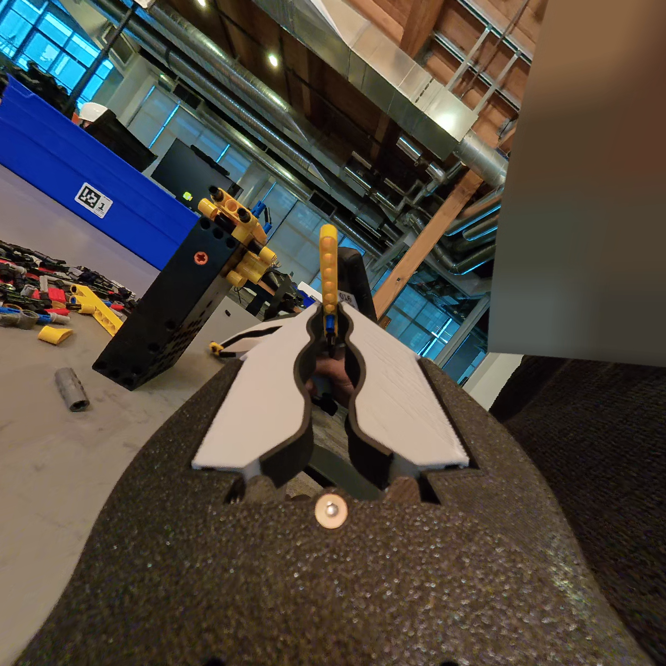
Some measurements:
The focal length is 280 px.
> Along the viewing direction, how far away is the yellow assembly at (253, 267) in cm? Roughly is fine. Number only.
18
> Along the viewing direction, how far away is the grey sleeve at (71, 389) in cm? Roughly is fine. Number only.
12
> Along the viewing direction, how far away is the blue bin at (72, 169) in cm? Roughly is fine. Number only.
38
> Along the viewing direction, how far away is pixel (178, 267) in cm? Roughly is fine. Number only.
15
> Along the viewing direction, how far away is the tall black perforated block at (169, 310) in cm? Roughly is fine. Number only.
15
